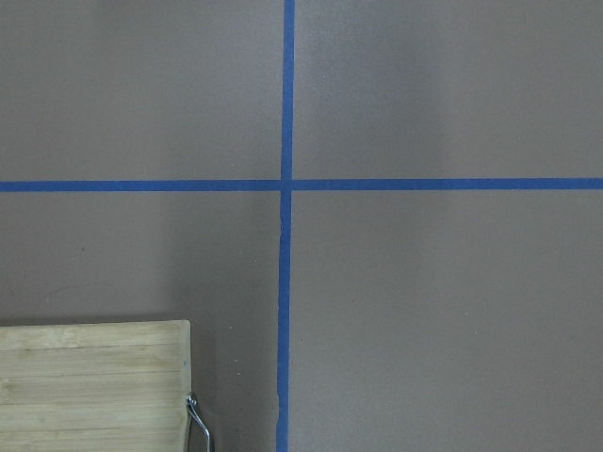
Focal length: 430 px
Q: Need depth of the spot at (541, 262) from the camera. Give it in mm. Tell me briefly.
A: The camera is 379 millimetres from the spot at (541, 262).
Q: Need depth of the spot at (366, 58) from the camera. Give it in mm. Tell me briefly.
A: The camera is 406 millimetres from the spot at (366, 58).
Q: Need depth of the spot at (105, 77) from the camera. Give it in mm. Tell me briefly.
A: The camera is 418 millimetres from the spot at (105, 77).
Q: Need depth of the spot at (416, 268) from the camera. Give it in mm. Tell me briefly.
A: The camera is 384 millimetres from the spot at (416, 268).
Q: Need depth of the spot at (378, 372) from the camera. Give it in mm. Tell me briefly.
A: The camera is 377 millimetres from the spot at (378, 372).
Q: Need depth of the spot at (290, 20) from the camera. Give it in mm. Tell me briefly.
A: The camera is 414 millimetres from the spot at (290, 20).
Q: Distance of the spot at (560, 110) from the lens, in mm? Tell me briefly.
A: 392 millimetres from the camera.
